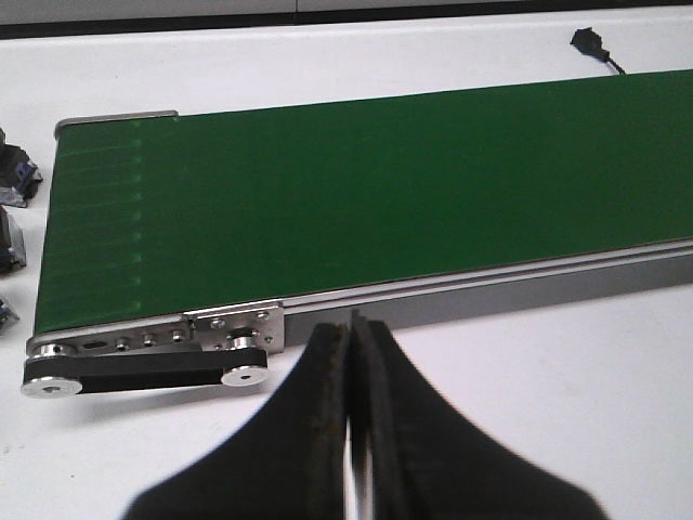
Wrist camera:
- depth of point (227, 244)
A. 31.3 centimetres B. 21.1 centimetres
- A
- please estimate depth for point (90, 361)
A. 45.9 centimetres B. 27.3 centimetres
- B
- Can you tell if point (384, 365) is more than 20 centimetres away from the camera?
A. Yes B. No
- B
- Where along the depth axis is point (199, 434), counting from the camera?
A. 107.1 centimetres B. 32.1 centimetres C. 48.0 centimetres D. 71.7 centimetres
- B
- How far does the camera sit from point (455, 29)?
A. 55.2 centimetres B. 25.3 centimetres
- A
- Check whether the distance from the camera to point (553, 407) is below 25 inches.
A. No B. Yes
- B
